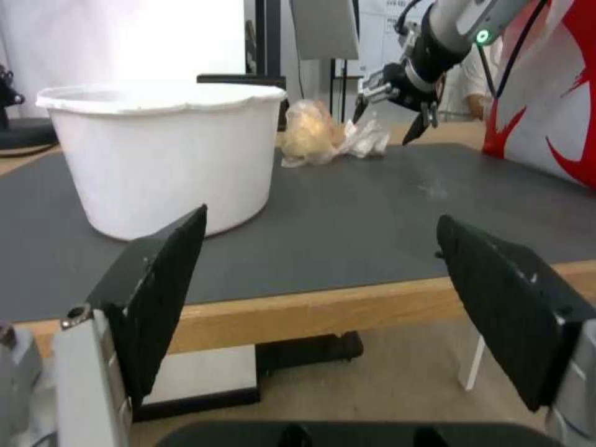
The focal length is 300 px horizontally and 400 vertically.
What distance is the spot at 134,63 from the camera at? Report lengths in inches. 29.3 inches.
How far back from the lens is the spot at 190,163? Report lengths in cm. 24.0 centimetres.
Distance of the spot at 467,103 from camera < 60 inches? No.
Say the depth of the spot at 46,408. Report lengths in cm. 7.0 centimetres.
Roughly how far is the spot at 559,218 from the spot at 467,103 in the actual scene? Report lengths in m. 2.121 metres.
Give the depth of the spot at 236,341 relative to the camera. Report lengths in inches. 8.8 inches.
